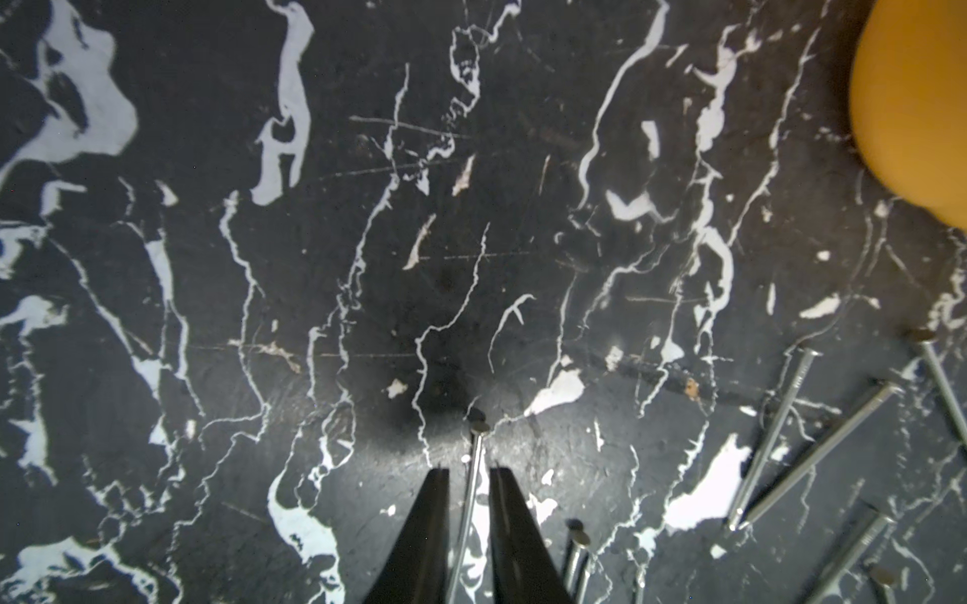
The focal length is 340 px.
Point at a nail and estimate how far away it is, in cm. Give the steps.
Location: (750, 481)
Edges: (728, 527), (810, 349)
Apparent size = sqrt((810 - 728)^2 + (527 - 349)^2) = 196 px
Real size ≈ 7.0 cm
Depth = focal length * real size / apparent size = 340 * 7.0 / 196 = 12.1 cm
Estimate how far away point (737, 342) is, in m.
0.12
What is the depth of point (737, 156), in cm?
10.9
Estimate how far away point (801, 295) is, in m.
0.12
